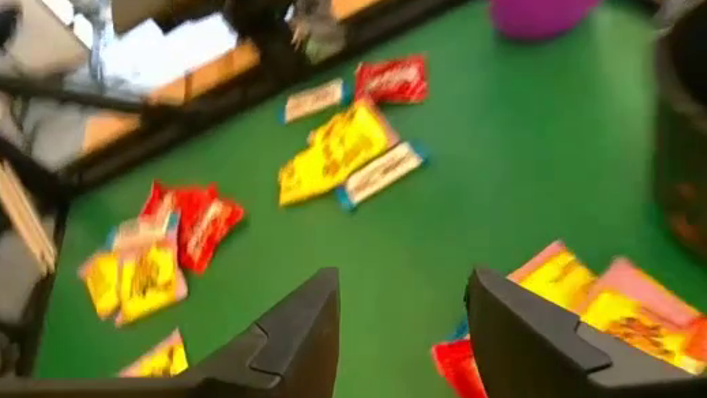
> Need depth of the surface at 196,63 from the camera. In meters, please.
About 0.711 meters.
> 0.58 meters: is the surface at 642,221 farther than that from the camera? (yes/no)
No.
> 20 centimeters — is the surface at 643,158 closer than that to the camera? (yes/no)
No.
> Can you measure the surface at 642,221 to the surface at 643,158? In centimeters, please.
About 5.9 centimeters.
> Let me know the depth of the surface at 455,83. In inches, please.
About 18.5 inches.
